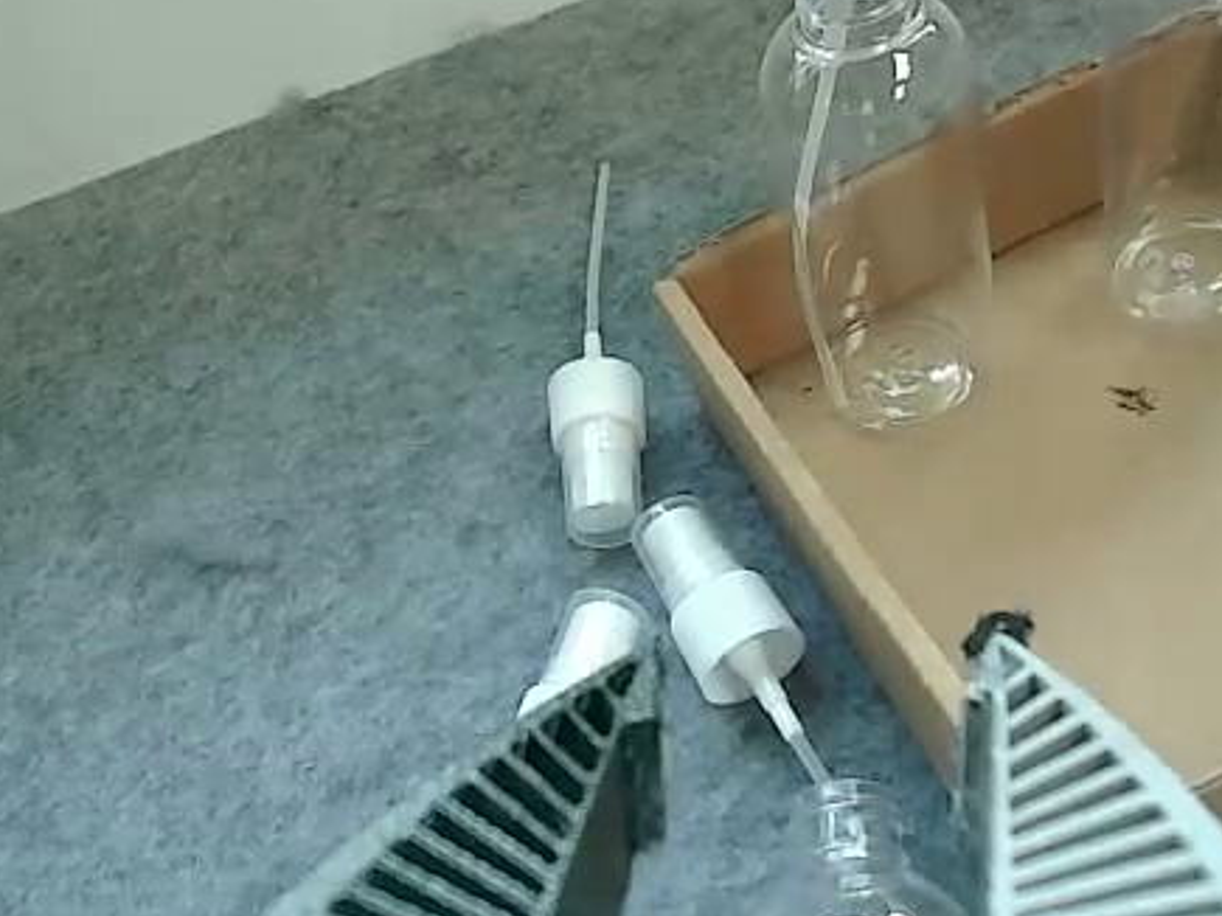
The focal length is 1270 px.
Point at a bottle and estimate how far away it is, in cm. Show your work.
Location: (872, 63)
Edge pixels: (769, 134), (975, 111)
Apparent size = sqrt((975 - 769)^2 + (134 - 111)^2) = 207 px
Actual size ≈ 3.8 cm
Distance = focal length * actual size / apparent size = 1270 * 3.8 / 207 = 23.3 cm
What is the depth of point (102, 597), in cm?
31.3
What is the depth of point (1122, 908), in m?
0.09
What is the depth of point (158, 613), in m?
0.30
